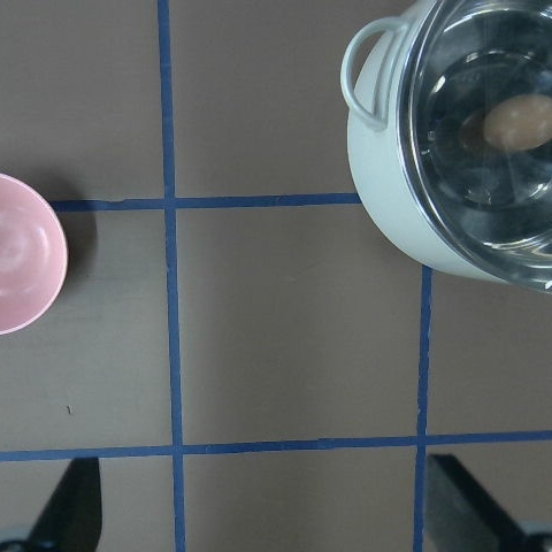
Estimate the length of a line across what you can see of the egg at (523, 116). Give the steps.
True span ≈ 4.3 cm
Edges: (523, 94), (523, 150)
Span in the image = 150 − 94 = 56 px
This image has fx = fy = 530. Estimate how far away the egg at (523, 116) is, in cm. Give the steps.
Distance from the camera = focal length × true span ÷ span in the image = 530 × 4.3 ÷ 56 = 40.7 cm
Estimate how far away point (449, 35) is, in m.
0.410
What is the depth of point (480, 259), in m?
0.365
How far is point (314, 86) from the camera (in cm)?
47.5
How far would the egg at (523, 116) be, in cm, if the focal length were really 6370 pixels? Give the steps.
Distance from the camera = focal length × true span ÷ span in the image = 6370 × 4.3 ÷ 56 = 489.1 cm
